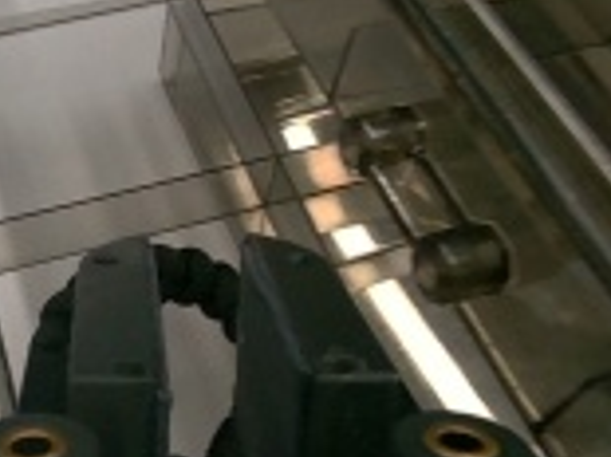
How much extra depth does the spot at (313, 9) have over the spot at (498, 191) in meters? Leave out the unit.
0.038
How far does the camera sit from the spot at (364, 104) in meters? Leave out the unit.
0.160
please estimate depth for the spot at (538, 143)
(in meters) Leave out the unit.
0.125
